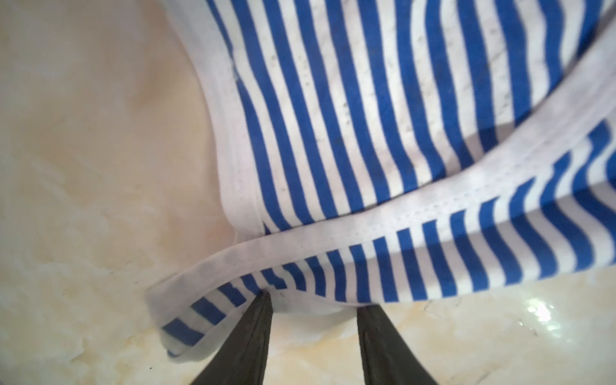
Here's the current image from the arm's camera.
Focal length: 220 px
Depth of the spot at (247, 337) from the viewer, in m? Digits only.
0.069
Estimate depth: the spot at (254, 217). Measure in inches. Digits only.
3.5
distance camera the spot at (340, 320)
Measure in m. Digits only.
0.100
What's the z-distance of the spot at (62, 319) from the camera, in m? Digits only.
0.124
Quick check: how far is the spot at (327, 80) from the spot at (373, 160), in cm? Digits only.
2.9
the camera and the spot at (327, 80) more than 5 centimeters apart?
yes
